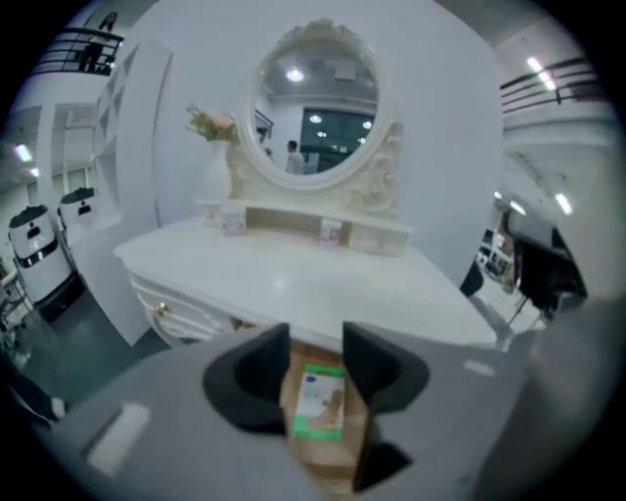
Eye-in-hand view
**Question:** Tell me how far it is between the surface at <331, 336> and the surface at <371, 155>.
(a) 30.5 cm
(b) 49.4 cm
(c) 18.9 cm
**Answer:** b

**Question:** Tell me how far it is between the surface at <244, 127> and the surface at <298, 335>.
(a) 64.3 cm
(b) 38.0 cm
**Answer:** a

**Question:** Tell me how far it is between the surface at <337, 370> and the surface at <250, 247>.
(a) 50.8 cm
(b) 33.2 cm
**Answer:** b

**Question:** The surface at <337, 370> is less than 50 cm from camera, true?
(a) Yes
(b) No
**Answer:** a

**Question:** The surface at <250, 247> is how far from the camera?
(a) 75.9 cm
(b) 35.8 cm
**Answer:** b

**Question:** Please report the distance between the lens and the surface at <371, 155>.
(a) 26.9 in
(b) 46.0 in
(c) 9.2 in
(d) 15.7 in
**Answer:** d

